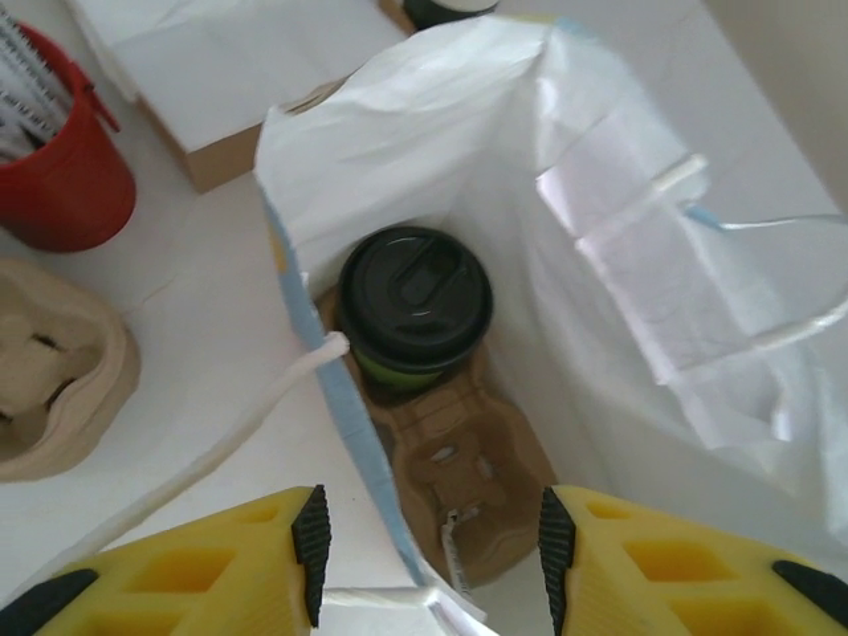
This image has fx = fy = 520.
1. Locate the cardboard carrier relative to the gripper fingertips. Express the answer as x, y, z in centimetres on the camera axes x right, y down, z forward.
(2.7, 6.5, 27.7)
